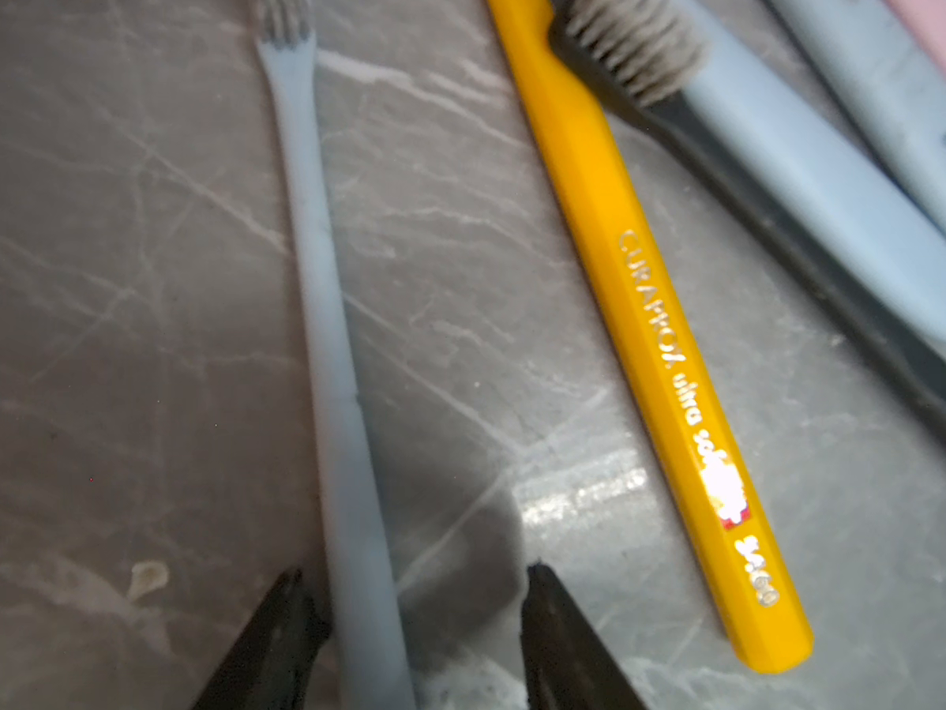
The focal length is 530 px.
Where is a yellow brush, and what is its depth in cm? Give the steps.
Position in the image: (696, 449)
Opposite edges: (585, 269), (654, 241)
Apparent size = √((654 - 585)² + (269 - 241)²) = 74 px
Actual size ≈ 1.2 cm
Distance from the camera = focal length × actual size / apparent size = 530 × 1.2 / 74 = 8.6 cm
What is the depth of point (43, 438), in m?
0.091
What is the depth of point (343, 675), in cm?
9.5
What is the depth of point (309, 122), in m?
0.088
